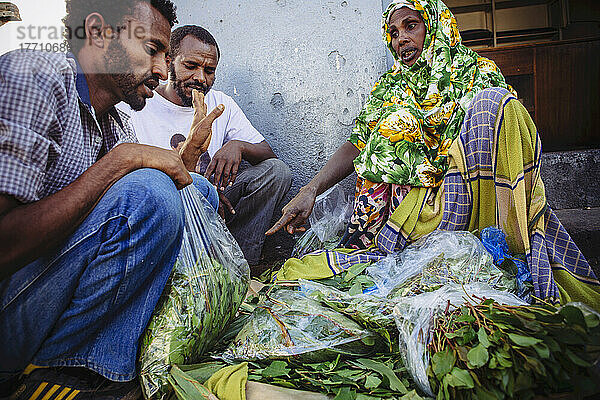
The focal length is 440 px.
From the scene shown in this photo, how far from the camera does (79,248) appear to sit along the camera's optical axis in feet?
4.04

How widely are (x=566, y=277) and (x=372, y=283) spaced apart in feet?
2.38

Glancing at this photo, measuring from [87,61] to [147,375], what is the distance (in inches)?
37.3

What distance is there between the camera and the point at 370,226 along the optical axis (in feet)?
7.99

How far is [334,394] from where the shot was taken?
1.31 metres

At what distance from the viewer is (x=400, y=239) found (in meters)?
2.18

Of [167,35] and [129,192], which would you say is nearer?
[129,192]

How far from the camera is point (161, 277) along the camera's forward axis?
1.40 m

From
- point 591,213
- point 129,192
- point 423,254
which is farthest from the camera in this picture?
point 591,213

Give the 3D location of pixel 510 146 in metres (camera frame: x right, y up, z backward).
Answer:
(0.84, 0.21, -1.78)

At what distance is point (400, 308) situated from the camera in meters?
1.44

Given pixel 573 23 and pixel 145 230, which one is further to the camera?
pixel 573 23

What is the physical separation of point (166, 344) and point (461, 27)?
16.2 feet

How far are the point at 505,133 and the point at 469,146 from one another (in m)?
0.16

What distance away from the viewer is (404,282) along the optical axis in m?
1.77

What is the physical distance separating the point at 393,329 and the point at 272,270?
1.19 m

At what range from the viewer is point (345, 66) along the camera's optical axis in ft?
9.70

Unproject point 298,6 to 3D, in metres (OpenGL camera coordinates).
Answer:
(-0.01, 1.26, -2.90)

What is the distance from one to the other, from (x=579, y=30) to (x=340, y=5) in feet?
10.1

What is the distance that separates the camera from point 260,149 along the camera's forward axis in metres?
2.82

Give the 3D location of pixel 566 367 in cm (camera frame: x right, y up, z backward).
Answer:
(66, -41, -110)

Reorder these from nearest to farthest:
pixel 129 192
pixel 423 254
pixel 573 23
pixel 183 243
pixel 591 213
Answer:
pixel 129 192 < pixel 183 243 < pixel 423 254 < pixel 591 213 < pixel 573 23
